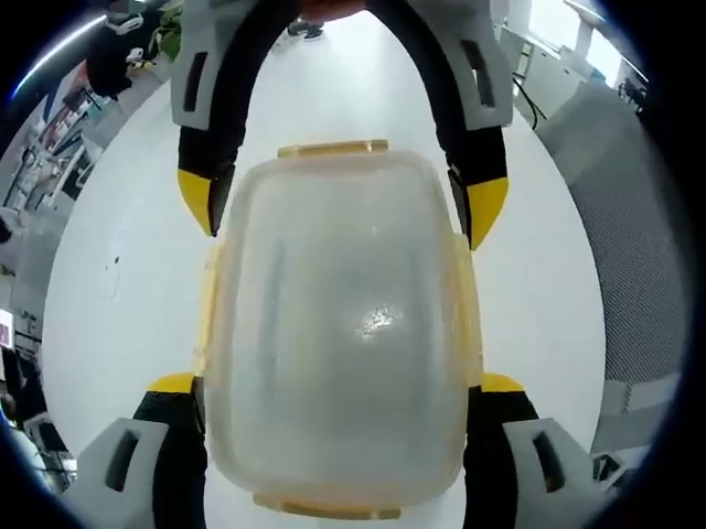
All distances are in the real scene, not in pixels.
Prompt: Distance of the spot at pixel 513,252 relative to the spot at pixel 522,294?
Response: 3.6 cm.

Prompt: Tell me the distance from the camera to the spot at pixel 521,271.
Response: 15.0 cm.

Prompt: Along the viewing direction, how far away is the spot at pixel 295,116?
Response: 24.2 cm.

